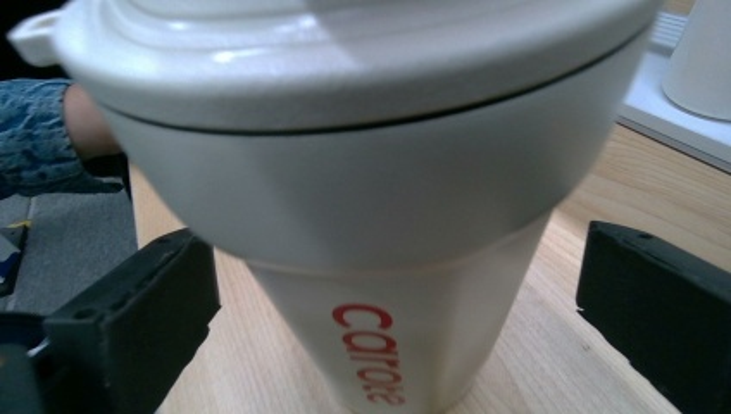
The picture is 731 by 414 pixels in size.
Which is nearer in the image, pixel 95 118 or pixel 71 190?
pixel 95 118

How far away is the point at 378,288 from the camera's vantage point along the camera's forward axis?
2.54 inches

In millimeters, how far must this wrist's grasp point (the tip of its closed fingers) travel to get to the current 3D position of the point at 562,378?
92

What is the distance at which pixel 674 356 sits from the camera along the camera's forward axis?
6.4 centimetres

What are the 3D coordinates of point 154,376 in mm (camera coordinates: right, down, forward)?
(-35, 28, 63)

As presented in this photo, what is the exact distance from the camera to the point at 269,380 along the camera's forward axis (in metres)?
0.154

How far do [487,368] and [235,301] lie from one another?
0.119m

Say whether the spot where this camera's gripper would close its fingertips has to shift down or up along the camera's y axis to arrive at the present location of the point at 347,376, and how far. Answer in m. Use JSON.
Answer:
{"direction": "down", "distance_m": 0.037}

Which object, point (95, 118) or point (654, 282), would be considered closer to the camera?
point (654, 282)

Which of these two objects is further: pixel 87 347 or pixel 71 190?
pixel 71 190

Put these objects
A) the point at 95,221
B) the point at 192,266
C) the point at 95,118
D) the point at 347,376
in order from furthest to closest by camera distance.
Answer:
1. the point at 95,221
2. the point at 95,118
3. the point at 347,376
4. the point at 192,266

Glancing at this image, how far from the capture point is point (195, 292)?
74 mm

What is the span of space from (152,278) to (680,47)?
291 millimetres

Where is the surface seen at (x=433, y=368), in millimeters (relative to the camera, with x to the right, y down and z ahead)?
(18, 41, 96)

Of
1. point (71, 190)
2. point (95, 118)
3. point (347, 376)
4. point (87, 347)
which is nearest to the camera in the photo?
point (87, 347)

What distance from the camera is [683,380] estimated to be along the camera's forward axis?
63mm

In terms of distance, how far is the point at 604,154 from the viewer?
225mm

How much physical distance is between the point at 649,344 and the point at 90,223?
5.355ft

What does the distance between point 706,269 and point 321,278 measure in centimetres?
6.5

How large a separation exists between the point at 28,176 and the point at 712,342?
0.361 m

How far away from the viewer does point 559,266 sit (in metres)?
0.175

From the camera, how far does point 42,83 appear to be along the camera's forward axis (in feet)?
0.855

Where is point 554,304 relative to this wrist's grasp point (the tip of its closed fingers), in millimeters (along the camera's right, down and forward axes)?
(74, 34, 50)

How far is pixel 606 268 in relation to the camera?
0.077 m

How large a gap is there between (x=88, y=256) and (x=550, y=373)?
1456 mm

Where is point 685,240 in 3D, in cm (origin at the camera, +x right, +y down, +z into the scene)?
(15.3, 1.5, 17.7)

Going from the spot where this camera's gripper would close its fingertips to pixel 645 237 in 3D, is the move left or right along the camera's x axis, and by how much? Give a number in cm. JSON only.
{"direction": "right", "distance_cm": 4.8}
